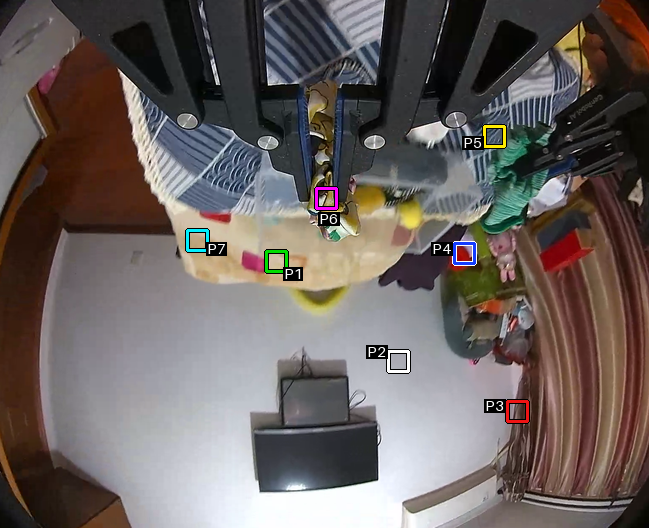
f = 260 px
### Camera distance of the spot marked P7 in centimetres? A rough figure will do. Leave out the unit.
72

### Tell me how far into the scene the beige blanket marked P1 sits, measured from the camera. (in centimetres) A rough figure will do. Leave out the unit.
78

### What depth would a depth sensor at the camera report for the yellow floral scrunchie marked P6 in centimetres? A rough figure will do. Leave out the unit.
12

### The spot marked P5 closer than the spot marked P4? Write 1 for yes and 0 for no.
1

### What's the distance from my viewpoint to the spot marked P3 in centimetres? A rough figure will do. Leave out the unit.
146

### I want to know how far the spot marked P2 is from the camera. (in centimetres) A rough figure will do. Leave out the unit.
158

